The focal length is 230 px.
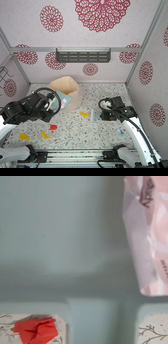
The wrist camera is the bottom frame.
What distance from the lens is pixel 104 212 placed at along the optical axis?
4.02 inches

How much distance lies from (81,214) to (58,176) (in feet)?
0.06

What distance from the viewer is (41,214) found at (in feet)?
0.32

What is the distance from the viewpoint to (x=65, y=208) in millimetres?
100

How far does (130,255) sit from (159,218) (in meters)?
0.02

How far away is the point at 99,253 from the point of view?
100 millimetres

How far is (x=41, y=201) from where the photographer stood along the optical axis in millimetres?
99

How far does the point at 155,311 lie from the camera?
0.07 meters

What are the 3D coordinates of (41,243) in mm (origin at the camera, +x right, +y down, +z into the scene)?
(-17, -6, 97)

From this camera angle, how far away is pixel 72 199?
10.1 cm

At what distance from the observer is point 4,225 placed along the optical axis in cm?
9.6

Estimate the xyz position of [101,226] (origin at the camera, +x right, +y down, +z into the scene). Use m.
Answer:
(0.007, -0.013, 0.101)

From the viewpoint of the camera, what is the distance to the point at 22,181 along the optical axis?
0.10 meters

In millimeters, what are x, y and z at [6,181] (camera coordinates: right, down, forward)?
(-31, -29, 97)

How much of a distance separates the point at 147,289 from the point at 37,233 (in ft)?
0.16
